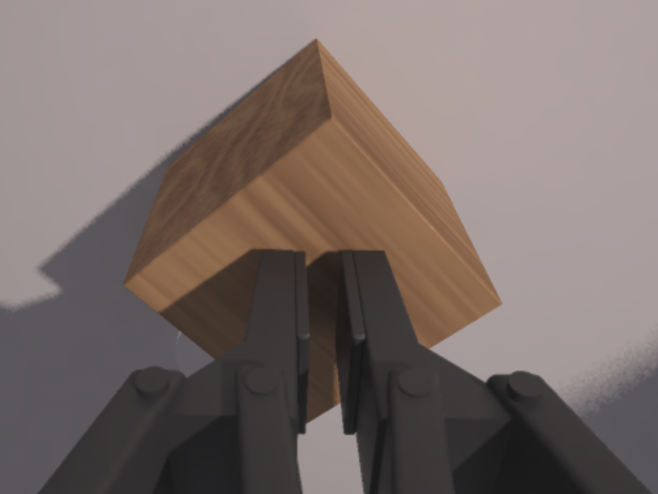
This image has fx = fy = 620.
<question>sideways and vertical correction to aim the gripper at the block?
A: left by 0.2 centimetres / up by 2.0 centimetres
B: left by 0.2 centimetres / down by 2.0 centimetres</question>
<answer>A: left by 0.2 centimetres / up by 2.0 centimetres</answer>
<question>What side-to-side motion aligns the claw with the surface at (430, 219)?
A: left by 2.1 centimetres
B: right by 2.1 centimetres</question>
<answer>B: right by 2.1 centimetres</answer>
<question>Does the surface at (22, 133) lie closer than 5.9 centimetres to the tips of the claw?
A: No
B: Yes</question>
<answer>A: No</answer>
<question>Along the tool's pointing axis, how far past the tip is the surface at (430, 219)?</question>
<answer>0.7 centimetres</answer>
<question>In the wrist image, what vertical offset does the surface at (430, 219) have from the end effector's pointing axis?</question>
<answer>up by 1.4 centimetres</answer>
